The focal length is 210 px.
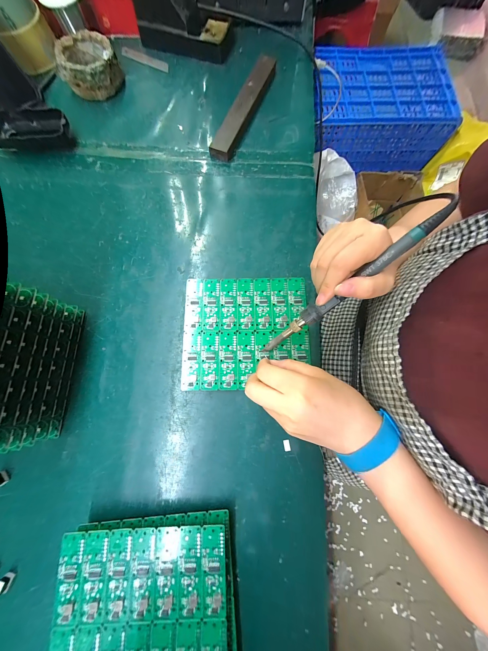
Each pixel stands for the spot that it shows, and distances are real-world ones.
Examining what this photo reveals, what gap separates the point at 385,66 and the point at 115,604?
156.0cm

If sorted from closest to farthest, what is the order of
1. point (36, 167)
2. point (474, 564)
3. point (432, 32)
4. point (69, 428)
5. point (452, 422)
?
point (452, 422) → point (474, 564) → point (69, 428) → point (36, 167) → point (432, 32)

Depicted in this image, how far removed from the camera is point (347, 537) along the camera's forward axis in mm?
784

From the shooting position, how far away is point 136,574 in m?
0.19

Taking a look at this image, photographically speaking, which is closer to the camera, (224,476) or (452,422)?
(452,422)

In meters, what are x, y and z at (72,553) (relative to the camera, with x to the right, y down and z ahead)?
(-0.159, 0.211, 0.198)

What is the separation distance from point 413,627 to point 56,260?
146.3 cm

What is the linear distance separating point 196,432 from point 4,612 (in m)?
0.24

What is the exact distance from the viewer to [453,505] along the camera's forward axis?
0.512 ft

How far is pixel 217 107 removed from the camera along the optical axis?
1.163 ft

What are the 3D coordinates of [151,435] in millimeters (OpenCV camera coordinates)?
(-105, 125, 244)

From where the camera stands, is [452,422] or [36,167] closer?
[452,422]

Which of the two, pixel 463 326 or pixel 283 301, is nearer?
pixel 463 326

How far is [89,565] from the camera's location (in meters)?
0.20

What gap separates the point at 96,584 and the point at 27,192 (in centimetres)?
48.2

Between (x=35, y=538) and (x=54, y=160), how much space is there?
48.5 centimetres

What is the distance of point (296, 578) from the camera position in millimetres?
213

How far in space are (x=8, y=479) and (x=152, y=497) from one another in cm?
16.0

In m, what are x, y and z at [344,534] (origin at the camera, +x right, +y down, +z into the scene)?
(0.374, 0.772, 0.790)

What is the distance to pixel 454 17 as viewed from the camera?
1378 mm

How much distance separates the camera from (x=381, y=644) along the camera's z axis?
28.39 inches

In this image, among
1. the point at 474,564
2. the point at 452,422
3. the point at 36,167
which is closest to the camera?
the point at 452,422

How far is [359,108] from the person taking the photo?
0.78m
